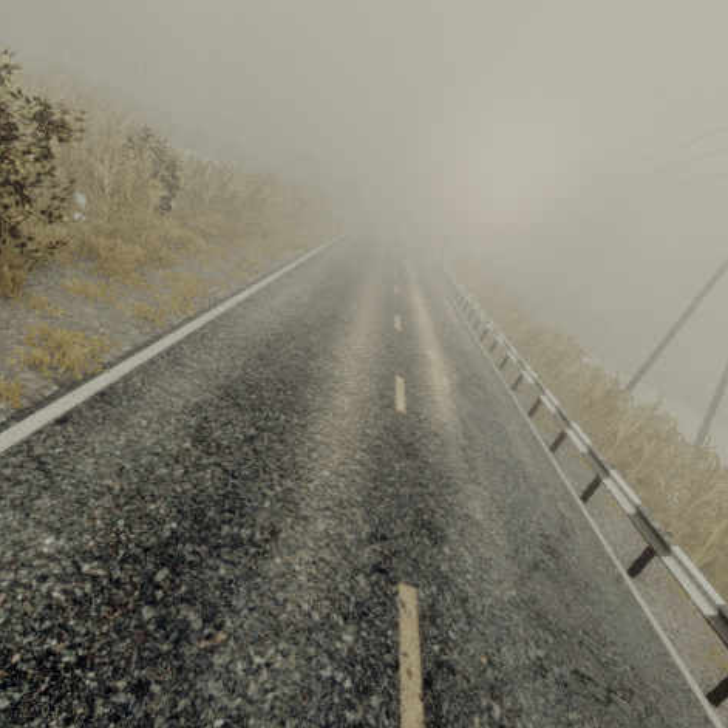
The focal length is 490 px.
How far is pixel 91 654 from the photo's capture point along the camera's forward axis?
2700 millimetres

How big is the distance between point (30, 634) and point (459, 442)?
661cm

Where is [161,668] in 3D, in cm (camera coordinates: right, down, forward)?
(-120, 180, 279)

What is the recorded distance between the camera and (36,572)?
3014 mm

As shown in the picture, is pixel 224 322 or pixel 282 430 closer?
pixel 282 430

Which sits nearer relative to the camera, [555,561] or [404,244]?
[555,561]

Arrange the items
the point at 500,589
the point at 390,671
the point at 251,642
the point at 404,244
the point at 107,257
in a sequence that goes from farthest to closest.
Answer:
the point at 404,244 → the point at 107,257 → the point at 500,589 → the point at 390,671 → the point at 251,642

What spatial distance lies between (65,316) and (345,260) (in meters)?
15.8

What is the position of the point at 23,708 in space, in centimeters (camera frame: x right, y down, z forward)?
(-170, 172, 234)

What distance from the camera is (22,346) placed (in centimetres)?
552

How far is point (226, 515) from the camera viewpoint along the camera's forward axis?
13.8 feet

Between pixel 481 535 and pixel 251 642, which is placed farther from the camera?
pixel 481 535

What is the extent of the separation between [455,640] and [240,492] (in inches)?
90.5

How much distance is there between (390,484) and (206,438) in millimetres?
2230

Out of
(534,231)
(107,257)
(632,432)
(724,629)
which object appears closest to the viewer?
(724,629)

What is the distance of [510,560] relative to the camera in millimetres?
5648

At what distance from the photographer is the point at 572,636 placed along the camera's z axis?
4.92 m

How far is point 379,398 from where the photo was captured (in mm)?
8398

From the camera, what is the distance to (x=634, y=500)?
753 centimetres

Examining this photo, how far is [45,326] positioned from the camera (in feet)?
19.5

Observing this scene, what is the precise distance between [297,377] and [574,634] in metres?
4.90

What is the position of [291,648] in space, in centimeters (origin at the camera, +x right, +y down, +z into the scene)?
(-50, 197, 328)
